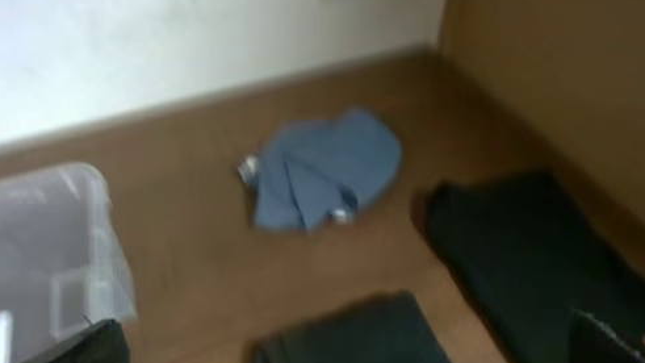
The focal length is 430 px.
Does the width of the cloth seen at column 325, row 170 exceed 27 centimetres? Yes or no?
no
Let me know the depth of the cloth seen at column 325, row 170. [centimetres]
Estimated at 51.2 centimetres.
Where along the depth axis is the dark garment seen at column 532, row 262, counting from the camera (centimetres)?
About 47.2 centimetres.
